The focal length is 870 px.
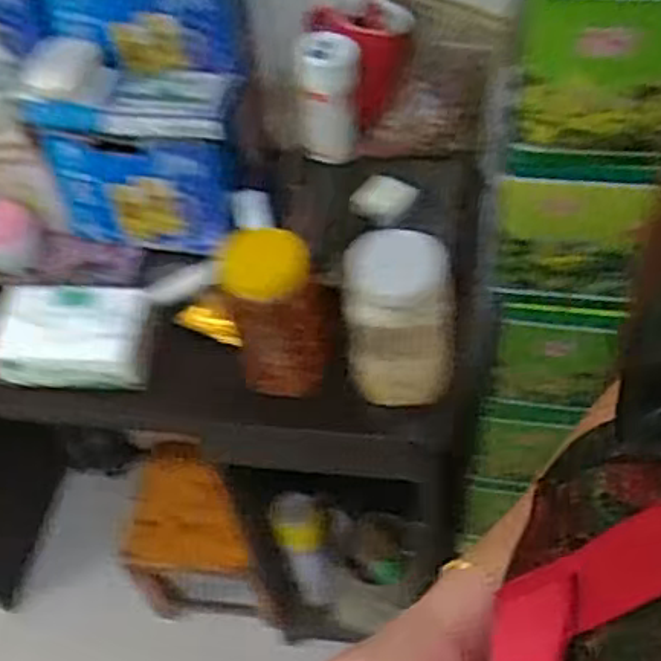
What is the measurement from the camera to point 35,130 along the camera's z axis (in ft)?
2.924

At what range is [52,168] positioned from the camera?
3.021 feet

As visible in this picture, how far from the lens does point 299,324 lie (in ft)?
2.502

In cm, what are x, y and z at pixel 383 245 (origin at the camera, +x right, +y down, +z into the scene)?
(4.4, -7.0, 72.8)

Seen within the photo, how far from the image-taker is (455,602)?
39.3 centimetres

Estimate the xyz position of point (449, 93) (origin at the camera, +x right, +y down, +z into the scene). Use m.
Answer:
(0.119, -0.234, 0.885)

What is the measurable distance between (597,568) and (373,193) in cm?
62.1

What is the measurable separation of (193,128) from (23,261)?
9.46 inches

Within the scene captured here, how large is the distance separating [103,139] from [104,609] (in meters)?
0.915

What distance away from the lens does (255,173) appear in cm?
91.6

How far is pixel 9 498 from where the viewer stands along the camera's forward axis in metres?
1.358

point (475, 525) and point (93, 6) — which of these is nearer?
point (93, 6)

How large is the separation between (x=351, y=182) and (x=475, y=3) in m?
0.210

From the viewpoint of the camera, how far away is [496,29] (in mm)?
908

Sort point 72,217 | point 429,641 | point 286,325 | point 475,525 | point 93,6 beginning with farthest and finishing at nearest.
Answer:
point 475,525
point 72,217
point 93,6
point 286,325
point 429,641

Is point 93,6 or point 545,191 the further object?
point 93,6

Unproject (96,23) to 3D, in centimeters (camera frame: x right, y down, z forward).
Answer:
(-22.9, -30.0, 88.3)

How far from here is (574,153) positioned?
74.1cm

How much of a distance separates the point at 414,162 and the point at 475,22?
5.80 inches

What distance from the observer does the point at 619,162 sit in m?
0.741

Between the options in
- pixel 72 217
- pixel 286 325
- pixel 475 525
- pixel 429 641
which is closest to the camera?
pixel 429 641

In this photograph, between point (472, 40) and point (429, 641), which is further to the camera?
point (472, 40)

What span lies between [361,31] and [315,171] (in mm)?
145
